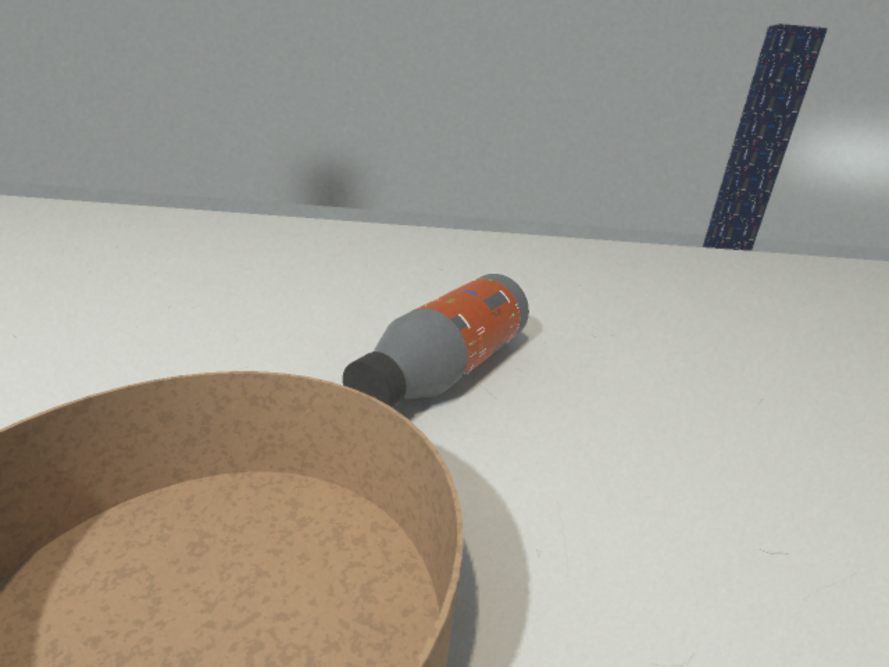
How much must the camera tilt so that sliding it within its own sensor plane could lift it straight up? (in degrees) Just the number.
25
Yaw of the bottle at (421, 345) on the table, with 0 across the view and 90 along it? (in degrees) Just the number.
58
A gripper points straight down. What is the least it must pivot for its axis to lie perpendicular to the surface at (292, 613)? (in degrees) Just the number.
0
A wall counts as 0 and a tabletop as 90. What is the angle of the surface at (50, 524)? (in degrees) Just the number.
1
